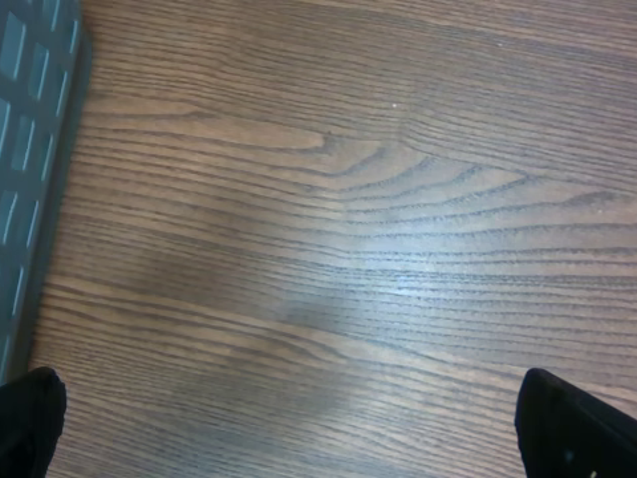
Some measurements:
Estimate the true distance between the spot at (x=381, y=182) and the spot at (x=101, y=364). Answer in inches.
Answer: Just about 8.3 inches.
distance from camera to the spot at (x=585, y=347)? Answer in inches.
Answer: The spot at (x=585, y=347) sits about 11.0 inches away.
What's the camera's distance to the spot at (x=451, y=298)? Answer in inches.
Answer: I'd estimate 10.9 inches.
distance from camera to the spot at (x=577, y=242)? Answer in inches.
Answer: 11.2 inches from the camera.
